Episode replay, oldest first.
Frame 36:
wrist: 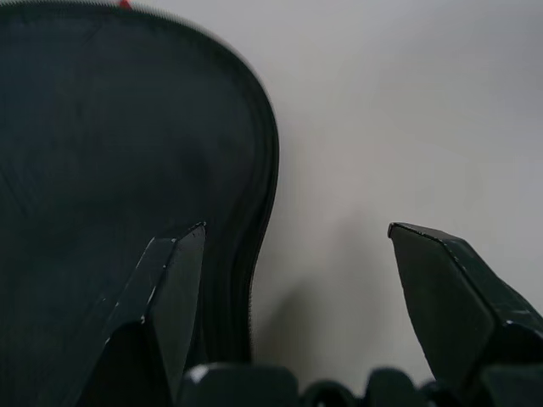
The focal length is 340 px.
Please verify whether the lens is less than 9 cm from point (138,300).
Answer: yes
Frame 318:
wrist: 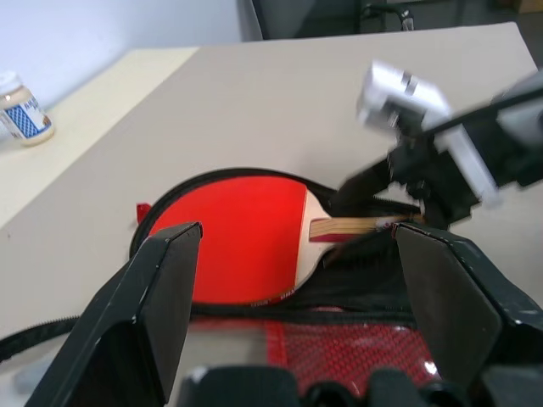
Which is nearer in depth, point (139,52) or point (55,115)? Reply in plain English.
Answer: That's point (55,115).
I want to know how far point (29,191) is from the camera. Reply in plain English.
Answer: 45.5 cm, roughly.
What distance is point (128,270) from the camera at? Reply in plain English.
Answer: 6.9 cm, roughly.
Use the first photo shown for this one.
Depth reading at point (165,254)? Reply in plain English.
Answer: I'd estimate 7.1 cm.
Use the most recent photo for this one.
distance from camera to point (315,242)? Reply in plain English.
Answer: It's 28.6 cm away.
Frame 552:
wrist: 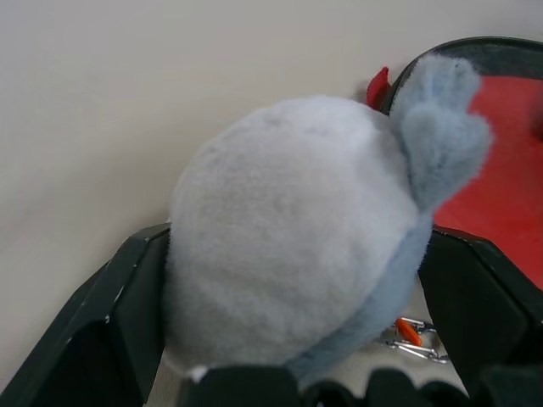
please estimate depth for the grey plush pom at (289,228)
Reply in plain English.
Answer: It's about 6.8 cm away.
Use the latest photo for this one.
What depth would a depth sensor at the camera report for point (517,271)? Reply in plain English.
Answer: The camera is 6.7 cm from point (517,271).
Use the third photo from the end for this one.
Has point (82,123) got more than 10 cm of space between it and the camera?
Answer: yes
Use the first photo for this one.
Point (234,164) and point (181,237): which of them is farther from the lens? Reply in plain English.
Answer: Looks like point (234,164).
